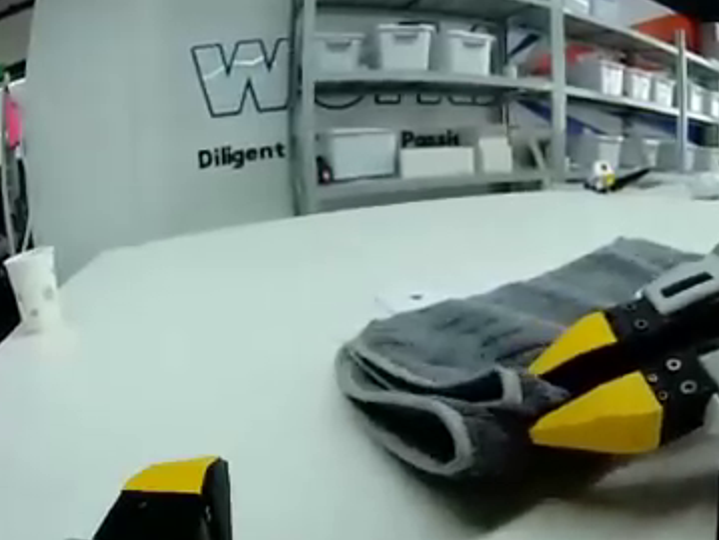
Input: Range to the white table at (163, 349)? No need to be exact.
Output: 0.33 m.
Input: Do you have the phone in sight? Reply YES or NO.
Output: NO.
